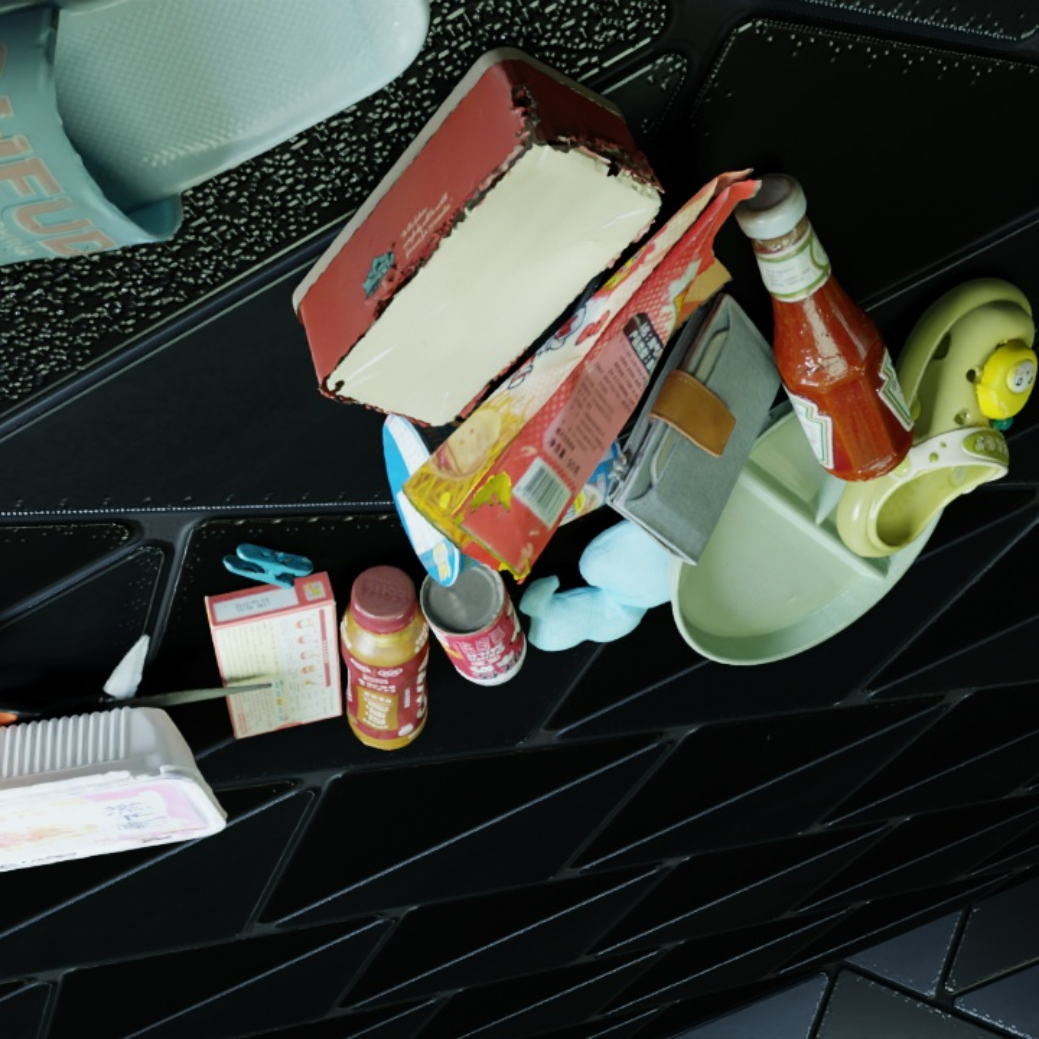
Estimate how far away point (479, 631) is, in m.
0.847
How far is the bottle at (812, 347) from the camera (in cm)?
71.9
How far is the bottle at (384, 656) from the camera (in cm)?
88.4
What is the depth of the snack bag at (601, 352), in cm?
62.9
